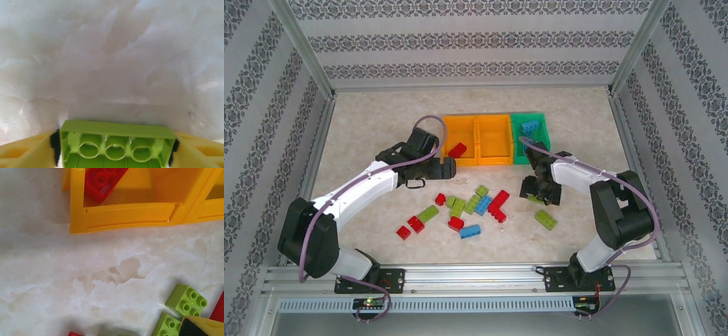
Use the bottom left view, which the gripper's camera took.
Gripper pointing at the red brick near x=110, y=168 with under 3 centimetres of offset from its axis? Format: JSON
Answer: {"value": false}
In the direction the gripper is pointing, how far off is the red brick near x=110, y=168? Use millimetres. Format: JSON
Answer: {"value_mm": 149}
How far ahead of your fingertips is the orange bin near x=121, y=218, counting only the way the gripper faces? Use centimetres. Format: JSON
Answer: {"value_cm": 11.0}
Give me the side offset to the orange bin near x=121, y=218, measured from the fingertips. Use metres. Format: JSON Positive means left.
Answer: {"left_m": -0.034}
